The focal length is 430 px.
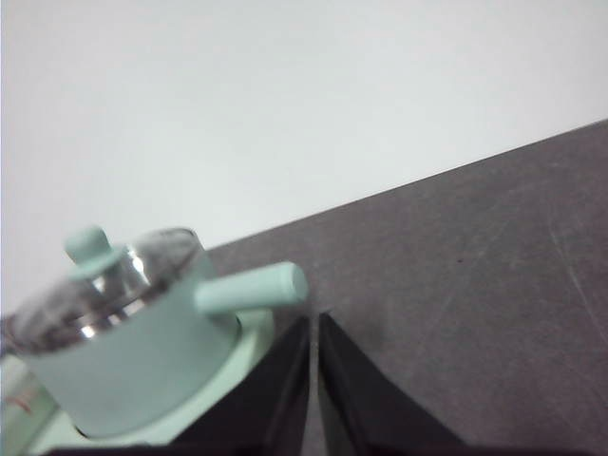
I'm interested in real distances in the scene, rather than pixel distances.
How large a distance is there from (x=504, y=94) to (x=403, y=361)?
20.25 inches

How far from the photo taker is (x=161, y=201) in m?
0.80

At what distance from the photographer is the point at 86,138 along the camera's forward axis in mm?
761

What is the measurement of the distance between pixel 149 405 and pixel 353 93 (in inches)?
21.88

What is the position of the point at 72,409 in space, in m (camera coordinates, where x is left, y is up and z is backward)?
(0.177, -0.136, -0.318)

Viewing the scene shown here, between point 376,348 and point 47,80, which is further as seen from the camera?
point 47,80

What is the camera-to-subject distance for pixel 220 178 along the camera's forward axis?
77.2 cm

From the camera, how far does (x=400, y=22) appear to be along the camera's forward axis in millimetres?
660

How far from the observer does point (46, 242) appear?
844 mm

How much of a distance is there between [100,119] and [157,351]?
1.897 feet

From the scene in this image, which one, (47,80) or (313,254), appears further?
(47,80)

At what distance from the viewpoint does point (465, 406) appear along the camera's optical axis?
298 mm

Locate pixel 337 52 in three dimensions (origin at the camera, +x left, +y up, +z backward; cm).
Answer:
(-4.1, 27.6, -68.2)

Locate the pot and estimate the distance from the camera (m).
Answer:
(134,348), 0.299 m

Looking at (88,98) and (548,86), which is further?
(88,98)

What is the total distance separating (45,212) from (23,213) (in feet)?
0.15

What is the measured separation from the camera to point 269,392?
0.265 feet

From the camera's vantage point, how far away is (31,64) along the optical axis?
28.39 inches
